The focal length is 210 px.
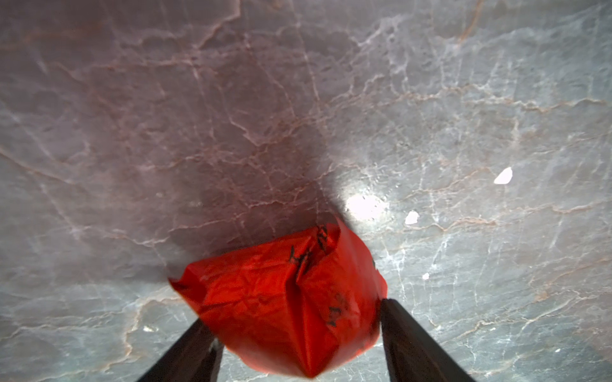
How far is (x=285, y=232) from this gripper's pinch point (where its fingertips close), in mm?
33

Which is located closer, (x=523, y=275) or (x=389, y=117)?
(x=389, y=117)

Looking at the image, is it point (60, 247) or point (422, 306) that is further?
point (422, 306)

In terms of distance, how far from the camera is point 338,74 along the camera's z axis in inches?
2.96

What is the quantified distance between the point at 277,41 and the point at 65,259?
11.6cm

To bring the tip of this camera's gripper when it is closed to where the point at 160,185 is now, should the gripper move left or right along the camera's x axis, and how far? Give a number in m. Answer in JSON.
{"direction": "left", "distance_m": 0.054}

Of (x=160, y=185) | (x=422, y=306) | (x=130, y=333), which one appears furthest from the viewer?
(x=422, y=306)

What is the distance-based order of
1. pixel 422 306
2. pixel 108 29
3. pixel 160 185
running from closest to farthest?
pixel 108 29 < pixel 160 185 < pixel 422 306

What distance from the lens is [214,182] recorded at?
3.32 inches

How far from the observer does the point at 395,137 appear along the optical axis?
3.46 inches

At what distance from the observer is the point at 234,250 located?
9.8cm

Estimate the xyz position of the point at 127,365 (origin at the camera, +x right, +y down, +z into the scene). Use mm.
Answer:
(-98, 92, 119)

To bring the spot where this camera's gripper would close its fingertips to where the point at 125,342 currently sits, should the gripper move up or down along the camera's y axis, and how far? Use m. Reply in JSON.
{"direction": "down", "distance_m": 0.024}

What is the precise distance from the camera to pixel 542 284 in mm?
148

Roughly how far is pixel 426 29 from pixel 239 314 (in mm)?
108

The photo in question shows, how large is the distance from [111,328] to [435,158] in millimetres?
173

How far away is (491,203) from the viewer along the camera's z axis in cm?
11.1

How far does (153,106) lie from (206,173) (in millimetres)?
26

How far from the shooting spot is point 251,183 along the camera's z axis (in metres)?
0.087

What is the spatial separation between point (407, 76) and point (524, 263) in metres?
0.142

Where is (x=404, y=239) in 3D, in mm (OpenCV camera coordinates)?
(53, 24, 112)

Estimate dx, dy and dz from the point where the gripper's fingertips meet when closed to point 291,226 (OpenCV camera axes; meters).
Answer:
(-0.005, -0.035, 0.003)

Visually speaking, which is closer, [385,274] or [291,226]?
[291,226]

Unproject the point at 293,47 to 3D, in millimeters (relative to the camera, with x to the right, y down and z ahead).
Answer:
(-3, -43, 70)

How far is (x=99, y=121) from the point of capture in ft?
0.230

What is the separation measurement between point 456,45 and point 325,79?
0.160 ft

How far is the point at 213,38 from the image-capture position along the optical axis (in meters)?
0.066
